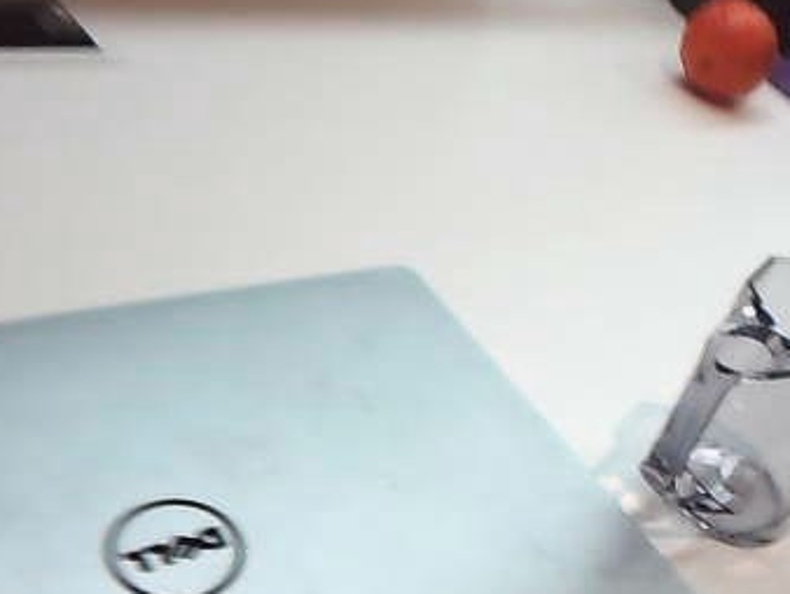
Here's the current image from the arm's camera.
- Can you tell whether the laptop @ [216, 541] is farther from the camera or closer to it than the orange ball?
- Closer
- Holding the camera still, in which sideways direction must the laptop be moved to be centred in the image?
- Right
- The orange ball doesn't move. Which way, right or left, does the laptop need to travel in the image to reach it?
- Right
